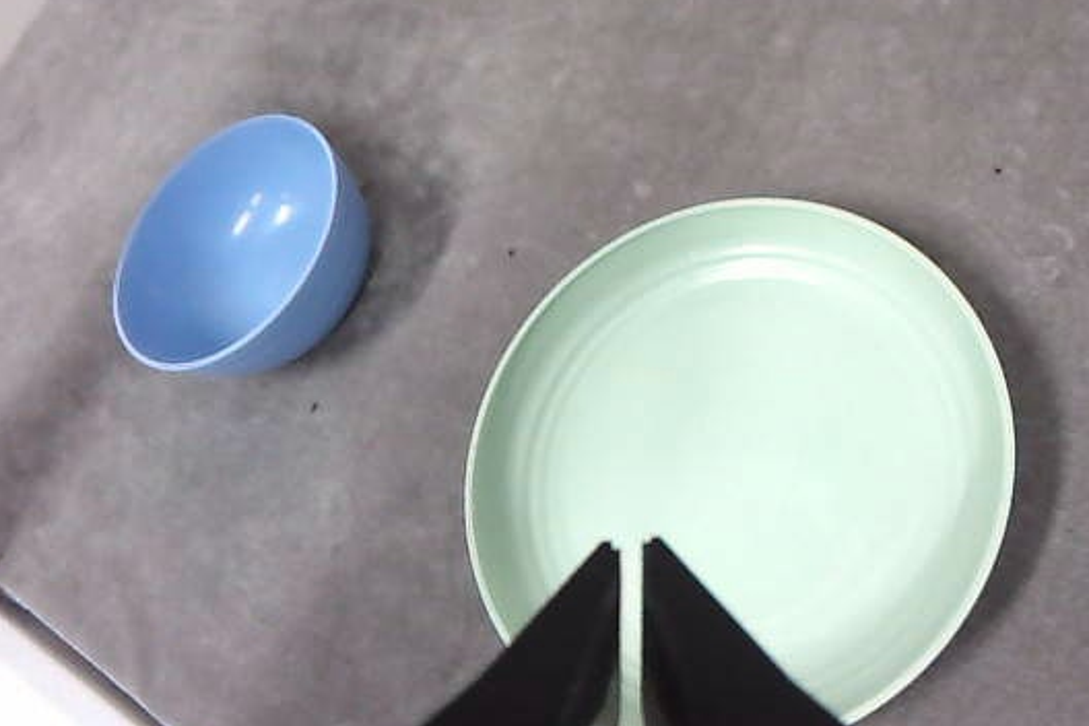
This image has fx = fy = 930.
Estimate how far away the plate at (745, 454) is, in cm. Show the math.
True size ≈ 19.6 cm
Edges: (464, 497), (1013, 437)
Size in pixels = √((1013 − 464)² + (497 − 437)²) = 552 px
Distance from the camera = focal length × true size / size in pixels = 930 × 19.6 / 552 = 33.0 cm
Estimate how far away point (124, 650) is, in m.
0.437
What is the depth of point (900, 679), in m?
0.274
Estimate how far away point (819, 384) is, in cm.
34.1
